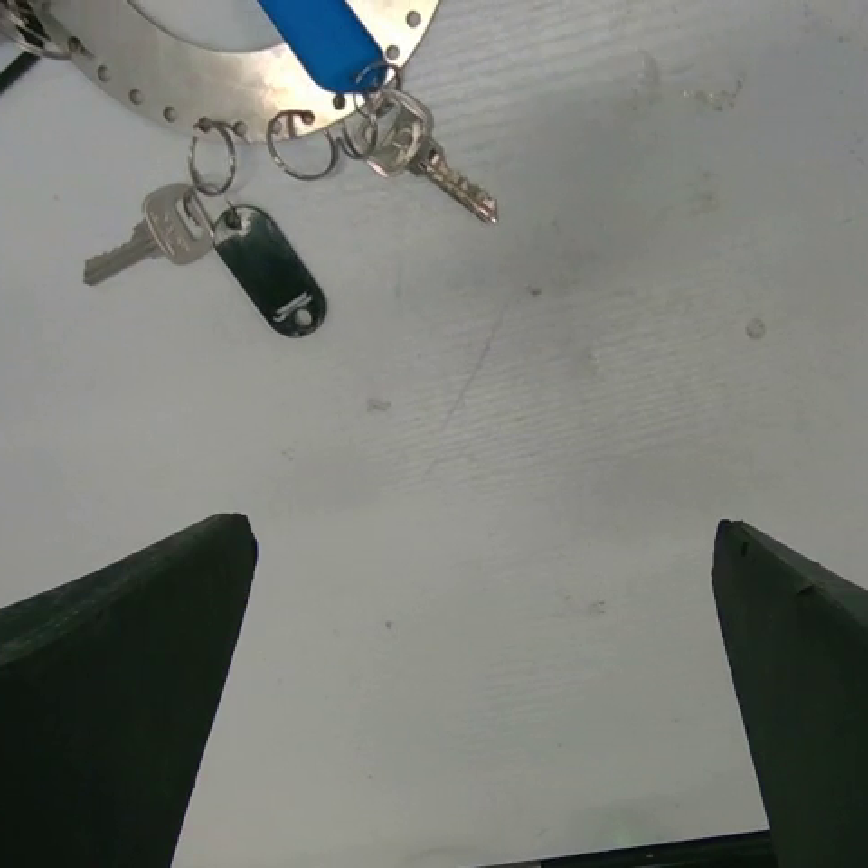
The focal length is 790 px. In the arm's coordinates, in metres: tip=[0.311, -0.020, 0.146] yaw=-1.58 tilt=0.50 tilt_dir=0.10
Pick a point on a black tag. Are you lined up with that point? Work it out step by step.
Black tag: at (272, 270)
Spot straight below the gripper: (520, 343)
Offset right in the picture ≈ -0.087 m
Offset up in the picture ≈ 0.025 m
Picture right, in the arm's axes = (cos(yaw), sin(yaw)) = (cos(-1.58), sin(-1.58)) = (-0.009, -1.000)
Picture up, in the arm's axes = (-sin(yaw), cos(yaw)) = (1.000, -0.009)
Move = offset right · picture right + offset up · picture up = -0.087 · (-0.009, -1.000) + 0.025 · (1.000, -0.009) = (0.026, 0.087) m
Goal = tip + move = (0.311, -0.020) + (0.026, 0.087) = (0.337, 0.067) m
Length of the move = √(0.026² + 0.087²) = 0.091 m
Lined up (within 0.02 m)? 0.091 ≥ 0.02, so no
